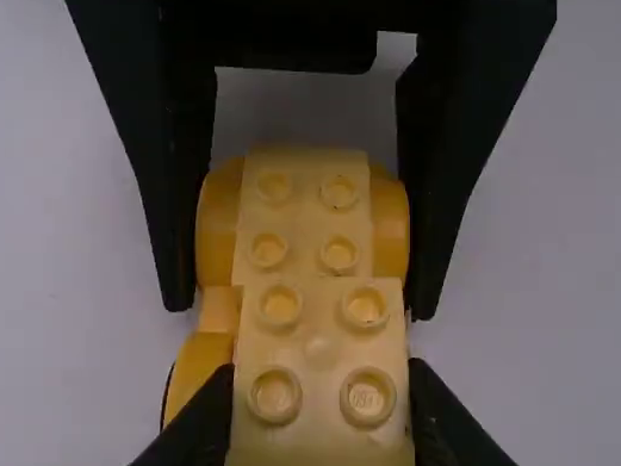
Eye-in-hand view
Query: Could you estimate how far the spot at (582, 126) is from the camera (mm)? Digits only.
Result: 178
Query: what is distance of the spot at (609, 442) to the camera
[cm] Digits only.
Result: 13.0
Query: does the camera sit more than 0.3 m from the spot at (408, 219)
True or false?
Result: False.
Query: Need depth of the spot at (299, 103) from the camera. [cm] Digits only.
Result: 17.7
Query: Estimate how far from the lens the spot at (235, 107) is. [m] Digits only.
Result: 0.174
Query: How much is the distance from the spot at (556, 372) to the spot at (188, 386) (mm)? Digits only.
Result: 106
